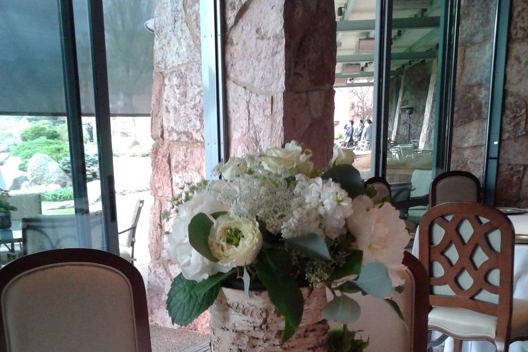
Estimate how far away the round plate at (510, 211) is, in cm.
248.9
